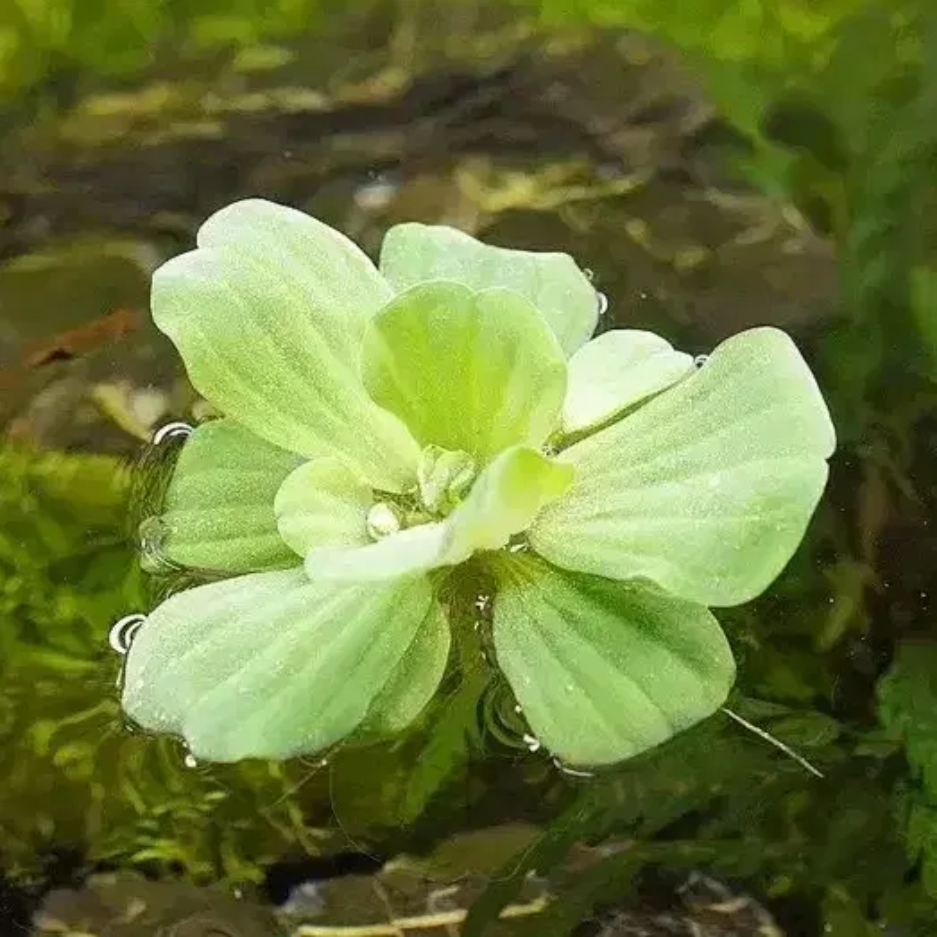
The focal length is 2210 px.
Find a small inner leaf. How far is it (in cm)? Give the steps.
Pixel: (463, 527)
Edge pixels: (310, 575), (572, 470)
Apparent size = sqrt((572 - 310)^2 + (575 - 470)^2) = 282 px
Actual size: about 2.3 cm
Depth = focal length * actual size / apparent size = 2210 * 2.3 / 282 = 18.0 cm
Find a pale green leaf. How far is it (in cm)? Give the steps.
Pixel: (267, 661)
Edge pixels: (124, 697), (425, 615)
Apparent size = sqrt((425 - 124)^2 + (697 - 615)^2) = 312 px
Actual size: about 2.7 cm
Depth = focal length * actual size / apparent size = 2210 * 2.7 / 312 = 19.1 cm
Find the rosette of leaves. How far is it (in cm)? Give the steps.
Pixel: (447, 486)
Edge pixels: (172, 481), (812, 507)
Apparent size = sqrt((812 - 172)^2 + (507 - 481)^2) = 641 px
Actual size: about 5.7 cm
Depth = focal length * actual size / apparent size = 2210 * 5.7 / 641 = 19.7 cm
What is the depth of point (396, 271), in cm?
21.7
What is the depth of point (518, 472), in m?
0.182
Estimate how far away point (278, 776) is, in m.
0.223
